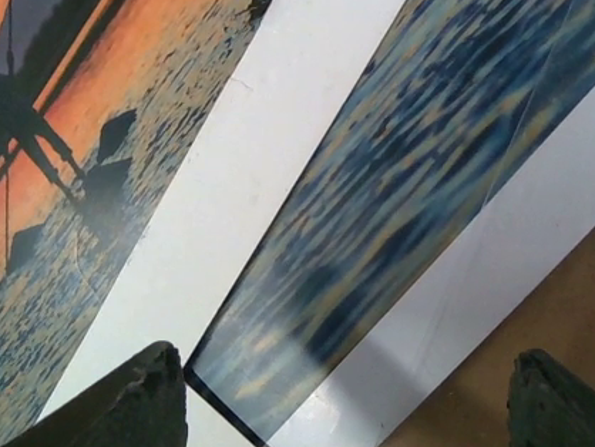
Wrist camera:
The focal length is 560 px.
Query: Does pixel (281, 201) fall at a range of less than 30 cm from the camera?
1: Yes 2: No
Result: 1: Yes
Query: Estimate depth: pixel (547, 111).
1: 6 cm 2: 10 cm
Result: 2: 10 cm
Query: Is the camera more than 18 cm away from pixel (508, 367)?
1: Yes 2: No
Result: 2: No
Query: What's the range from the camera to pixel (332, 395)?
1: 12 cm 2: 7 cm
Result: 1: 12 cm
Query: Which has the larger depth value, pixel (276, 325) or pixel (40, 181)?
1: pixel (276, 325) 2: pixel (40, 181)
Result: 2: pixel (40, 181)
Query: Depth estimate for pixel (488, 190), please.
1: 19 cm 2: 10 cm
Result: 2: 10 cm
